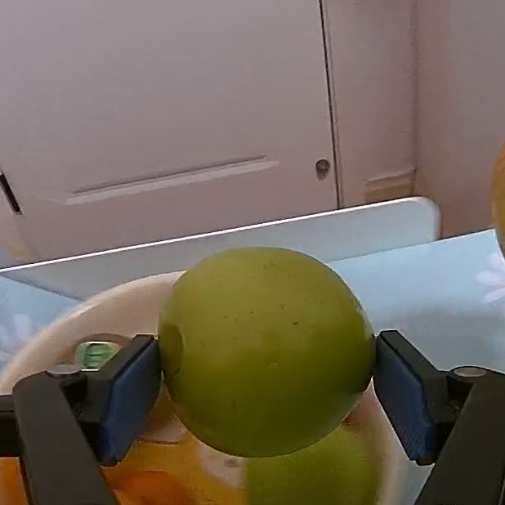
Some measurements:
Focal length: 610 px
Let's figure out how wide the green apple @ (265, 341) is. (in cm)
About 4.9 cm
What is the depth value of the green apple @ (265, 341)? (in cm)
About 12.7 cm
